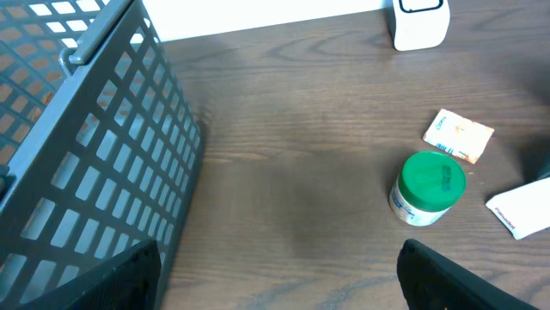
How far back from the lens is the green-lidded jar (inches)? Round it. 12 inches
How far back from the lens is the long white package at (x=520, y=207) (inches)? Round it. 13 inches
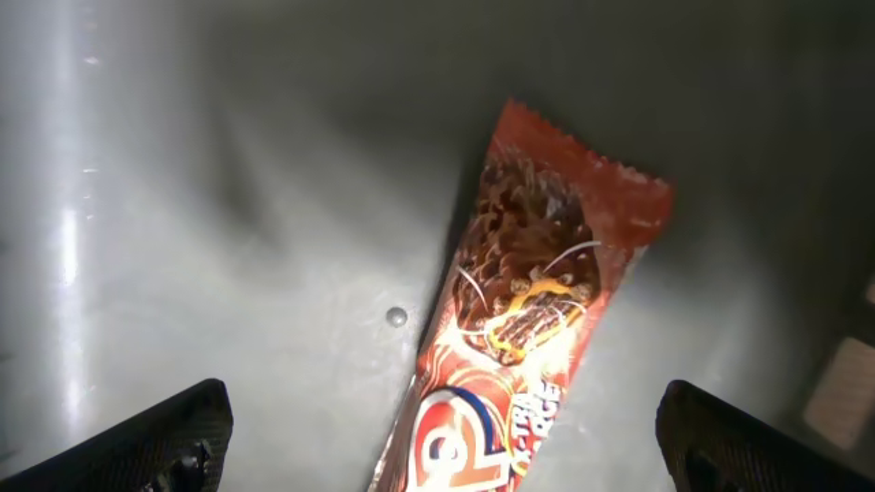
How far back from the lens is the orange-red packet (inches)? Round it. 5 inches
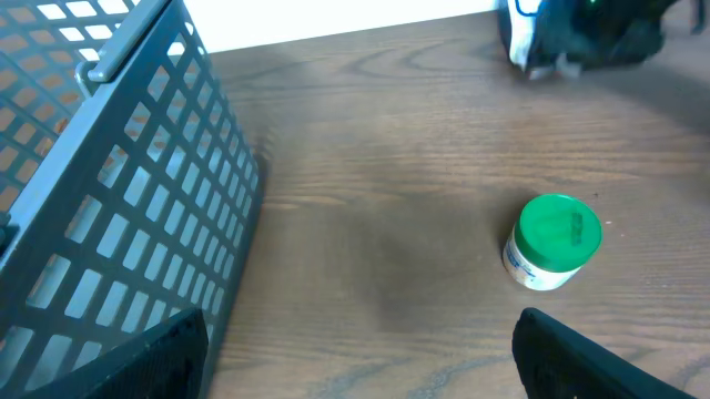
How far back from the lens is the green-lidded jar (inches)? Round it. 12 inches
